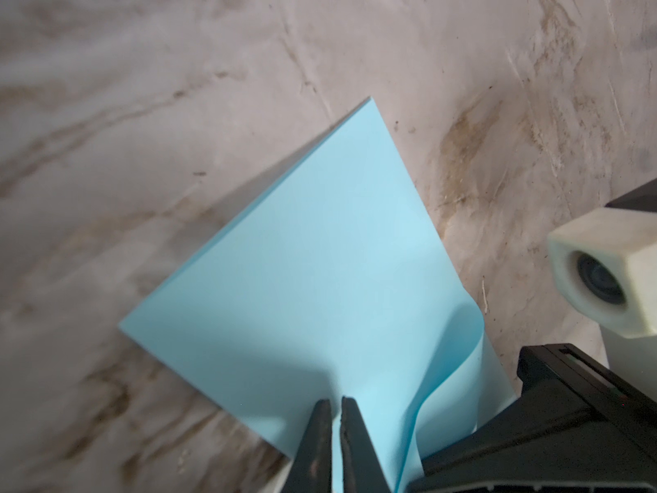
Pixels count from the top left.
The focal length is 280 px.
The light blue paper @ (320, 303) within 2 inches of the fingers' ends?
Yes.
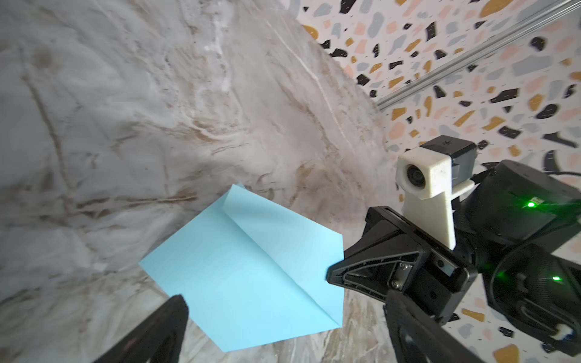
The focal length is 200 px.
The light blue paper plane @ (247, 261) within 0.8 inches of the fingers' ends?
No.
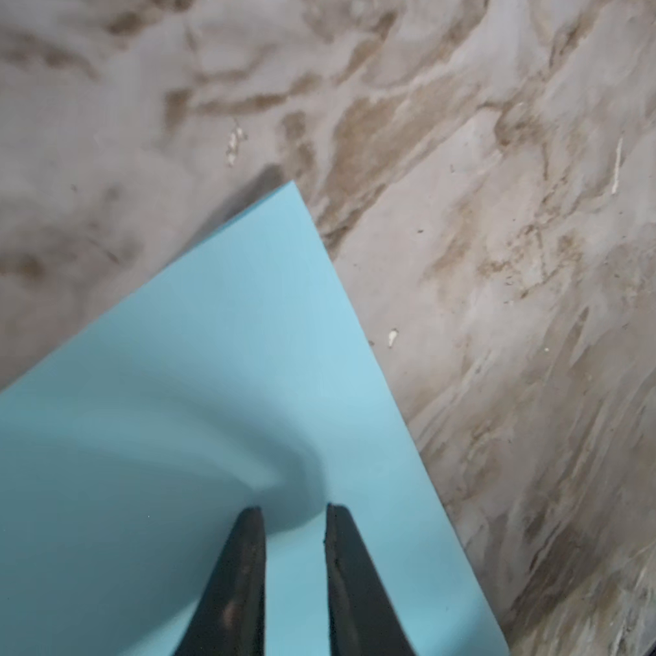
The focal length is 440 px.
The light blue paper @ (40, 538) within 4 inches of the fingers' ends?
Yes.
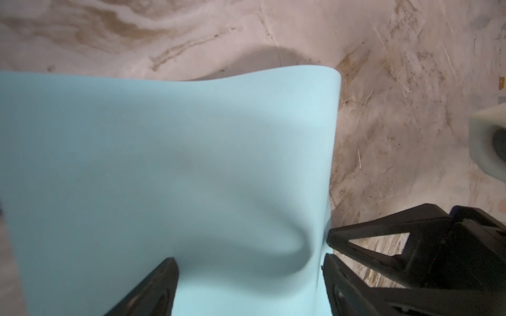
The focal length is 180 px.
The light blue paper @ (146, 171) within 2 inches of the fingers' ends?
No.
